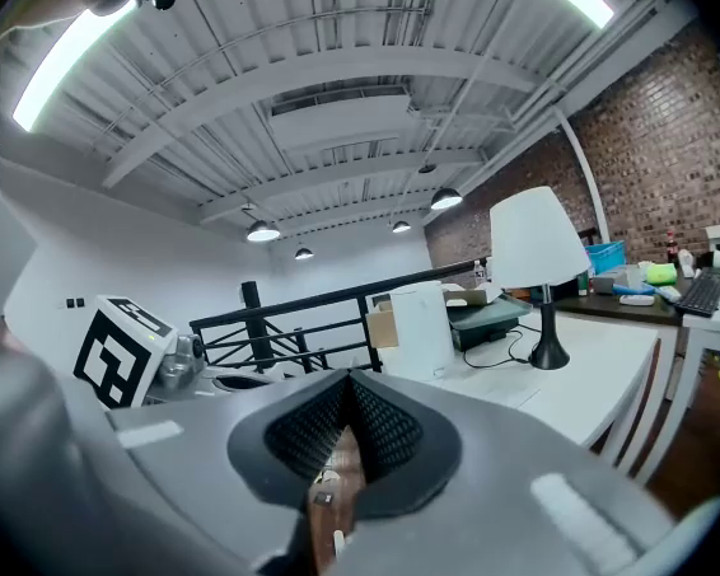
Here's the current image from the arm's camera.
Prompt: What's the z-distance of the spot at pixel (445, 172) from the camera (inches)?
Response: about 147.0 inches

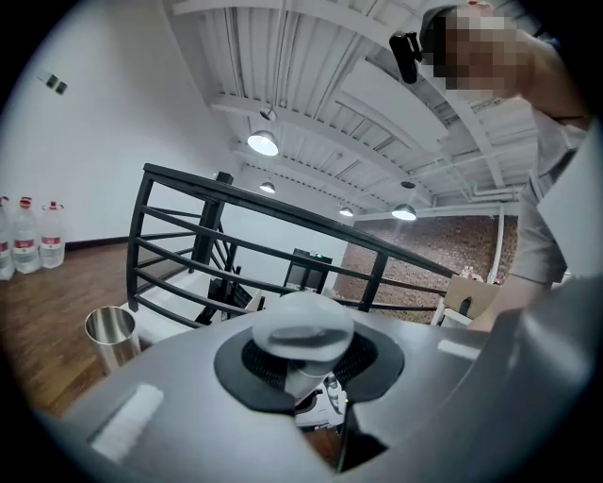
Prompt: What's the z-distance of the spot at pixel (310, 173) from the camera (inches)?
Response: about 160.2 inches

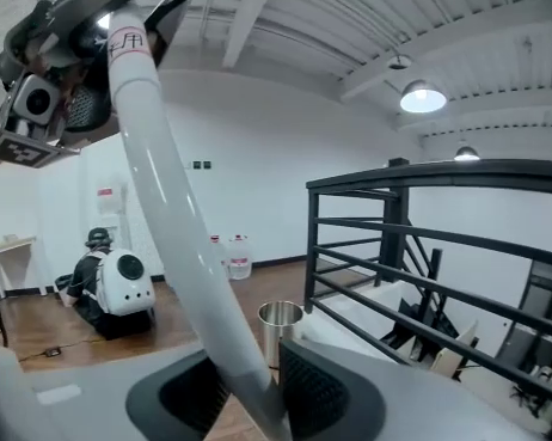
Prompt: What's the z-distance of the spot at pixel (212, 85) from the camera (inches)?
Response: about 77.1 inches

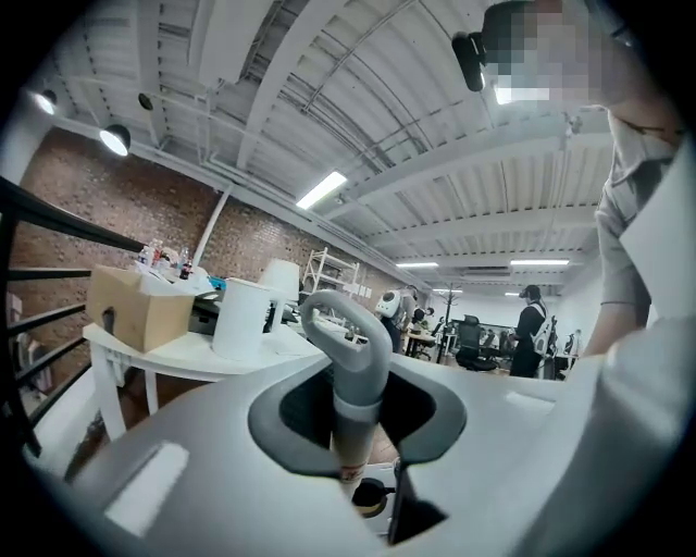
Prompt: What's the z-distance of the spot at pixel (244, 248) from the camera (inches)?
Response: about 110.2 inches

